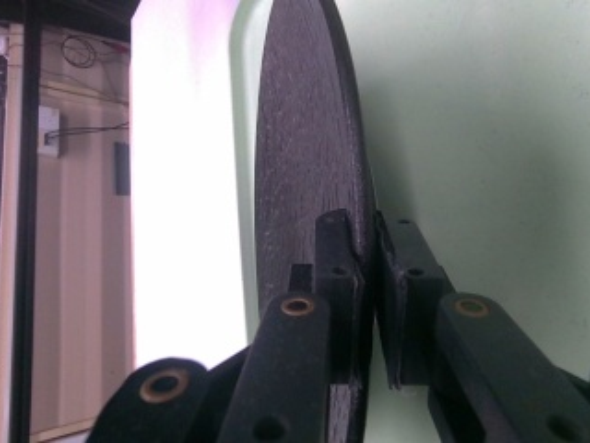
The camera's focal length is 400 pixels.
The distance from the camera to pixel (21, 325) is 110 centimetres.
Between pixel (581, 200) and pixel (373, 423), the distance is 14 centimetres.
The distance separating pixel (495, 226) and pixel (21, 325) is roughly 127 centimetres.
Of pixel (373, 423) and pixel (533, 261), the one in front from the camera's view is pixel (533, 261).
